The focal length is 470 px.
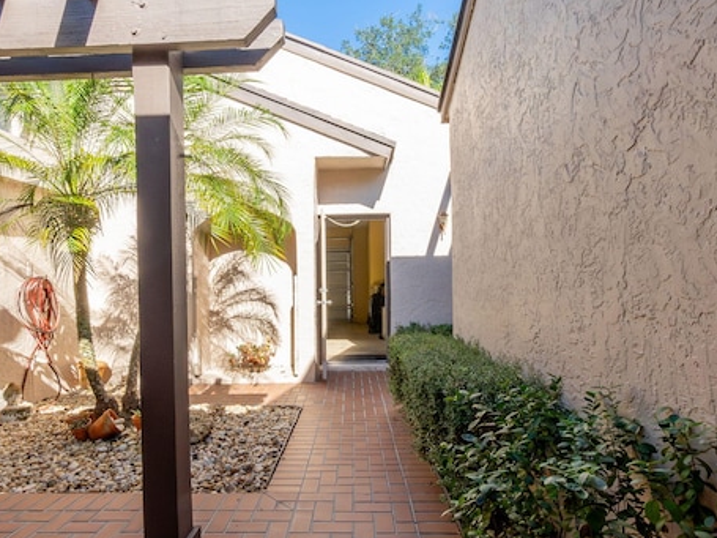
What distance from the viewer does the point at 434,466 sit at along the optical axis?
3801 mm

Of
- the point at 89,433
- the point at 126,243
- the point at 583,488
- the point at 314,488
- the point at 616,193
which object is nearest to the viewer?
the point at 583,488

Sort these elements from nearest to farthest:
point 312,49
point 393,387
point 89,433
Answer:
point 89,433 → point 393,387 → point 312,49

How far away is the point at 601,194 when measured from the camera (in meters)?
2.52

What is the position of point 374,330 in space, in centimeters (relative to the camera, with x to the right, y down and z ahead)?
(46, 183, 1386)

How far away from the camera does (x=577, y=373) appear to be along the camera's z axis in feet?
9.01

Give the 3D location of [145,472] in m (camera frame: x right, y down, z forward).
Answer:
(-1.22, 1.17, 2.64)

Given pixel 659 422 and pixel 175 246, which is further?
pixel 175 246

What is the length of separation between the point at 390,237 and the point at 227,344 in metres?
3.43

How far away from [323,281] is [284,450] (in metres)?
3.74

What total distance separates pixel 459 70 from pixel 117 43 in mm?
4510

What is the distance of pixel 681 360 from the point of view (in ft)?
6.16

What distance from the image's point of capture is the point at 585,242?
267 cm

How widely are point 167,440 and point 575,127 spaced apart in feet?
9.83

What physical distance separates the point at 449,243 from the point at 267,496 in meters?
5.96

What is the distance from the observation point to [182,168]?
2.88 m

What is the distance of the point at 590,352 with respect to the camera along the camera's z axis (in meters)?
2.60

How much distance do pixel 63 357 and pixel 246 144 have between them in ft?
14.2

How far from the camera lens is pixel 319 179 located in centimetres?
870

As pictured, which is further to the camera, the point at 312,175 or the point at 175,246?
the point at 312,175

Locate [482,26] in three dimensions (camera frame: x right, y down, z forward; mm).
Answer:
(1258, -2452, 4853)

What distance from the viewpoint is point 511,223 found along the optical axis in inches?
156
